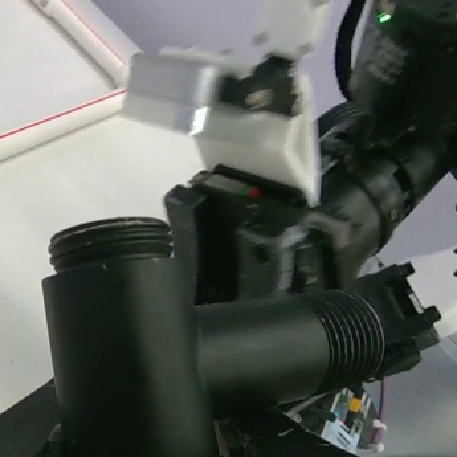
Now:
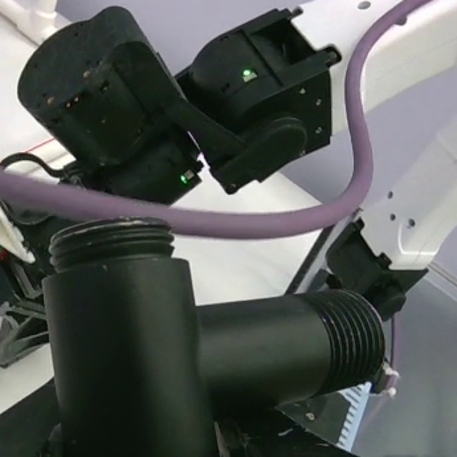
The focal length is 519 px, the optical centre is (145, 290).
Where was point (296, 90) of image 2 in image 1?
moved
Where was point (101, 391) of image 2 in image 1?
on the gripper
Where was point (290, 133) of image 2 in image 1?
moved
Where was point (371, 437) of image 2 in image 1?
out of view
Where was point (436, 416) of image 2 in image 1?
out of view
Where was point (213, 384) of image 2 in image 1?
on the gripper
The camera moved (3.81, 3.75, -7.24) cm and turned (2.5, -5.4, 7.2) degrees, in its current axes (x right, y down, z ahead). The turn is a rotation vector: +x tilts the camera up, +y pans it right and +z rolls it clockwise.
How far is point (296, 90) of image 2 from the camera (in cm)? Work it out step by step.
In image 1: it moved, so can't triangulate
Depth: about 27.3 cm
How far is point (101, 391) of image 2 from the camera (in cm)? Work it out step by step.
In image 1: it moves with the camera, so can't triangulate
Depth: about 7.7 cm
